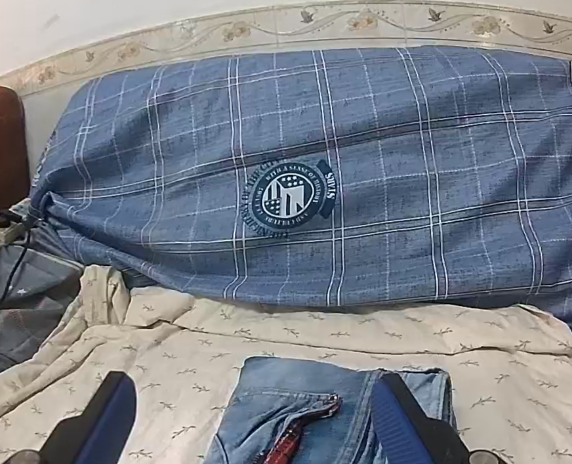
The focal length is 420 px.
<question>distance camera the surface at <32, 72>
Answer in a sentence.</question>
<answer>In this image, the depth of the surface at <32, 72> is roughly 104.3 centimetres.</answer>
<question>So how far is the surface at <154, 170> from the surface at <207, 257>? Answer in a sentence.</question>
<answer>The direct distance between the surface at <154, 170> and the surface at <207, 257> works out to 20.8 centimetres.</answer>
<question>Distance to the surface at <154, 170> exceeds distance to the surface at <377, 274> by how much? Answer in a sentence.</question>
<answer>Along the optical axis, the surface at <154, 170> is offset behind the surface at <377, 274> by 12.3 centimetres.</answer>
